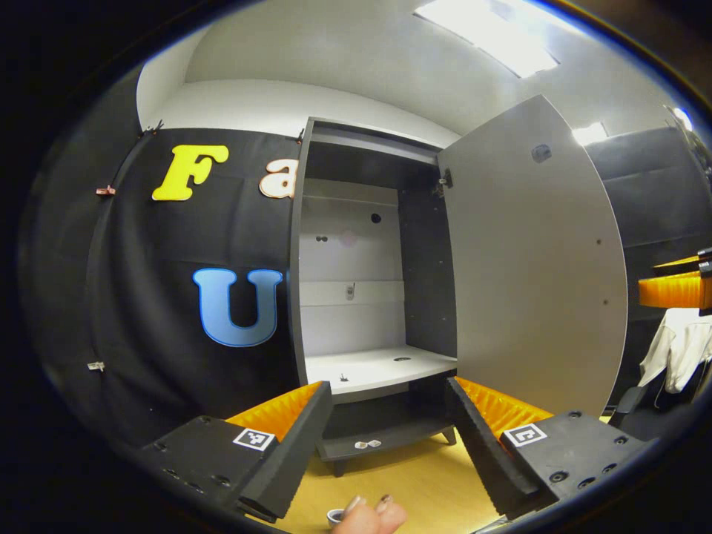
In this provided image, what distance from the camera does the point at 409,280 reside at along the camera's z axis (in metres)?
0.73

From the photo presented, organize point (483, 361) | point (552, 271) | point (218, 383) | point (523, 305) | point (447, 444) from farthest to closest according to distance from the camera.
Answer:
point (218, 383) → point (447, 444) → point (483, 361) → point (523, 305) → point (552, 271)

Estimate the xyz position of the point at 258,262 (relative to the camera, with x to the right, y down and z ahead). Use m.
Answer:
(-0.348, -0.020, 0.795)

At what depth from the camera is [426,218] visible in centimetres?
63.8

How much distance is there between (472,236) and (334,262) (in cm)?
40.9

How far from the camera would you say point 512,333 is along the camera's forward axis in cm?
34.6

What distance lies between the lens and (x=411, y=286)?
28.18 inches

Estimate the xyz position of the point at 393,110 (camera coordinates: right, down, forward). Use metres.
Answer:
(0.242, -1.366, 1.439)

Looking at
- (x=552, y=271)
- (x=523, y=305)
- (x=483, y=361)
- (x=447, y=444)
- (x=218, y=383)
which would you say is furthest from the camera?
(x=218, y=383)

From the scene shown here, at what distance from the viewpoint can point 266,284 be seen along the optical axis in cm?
79.1

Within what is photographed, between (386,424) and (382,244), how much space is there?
62.6 centimetres

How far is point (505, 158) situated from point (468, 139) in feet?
0.45

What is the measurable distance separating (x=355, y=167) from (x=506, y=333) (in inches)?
23.88

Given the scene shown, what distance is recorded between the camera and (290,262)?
37.3 centimetres

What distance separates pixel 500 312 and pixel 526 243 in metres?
0.16

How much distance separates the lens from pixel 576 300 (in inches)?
9.29

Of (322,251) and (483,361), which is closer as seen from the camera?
(483,361)

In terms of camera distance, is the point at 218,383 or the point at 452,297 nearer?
the point at 452,297

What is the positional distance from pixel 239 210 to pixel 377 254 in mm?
551

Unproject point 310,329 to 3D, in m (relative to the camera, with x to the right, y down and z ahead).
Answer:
(-0.134, 0.203, 0.654)

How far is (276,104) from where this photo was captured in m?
0.99

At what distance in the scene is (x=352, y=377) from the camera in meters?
0.45

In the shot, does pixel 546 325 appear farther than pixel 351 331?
No
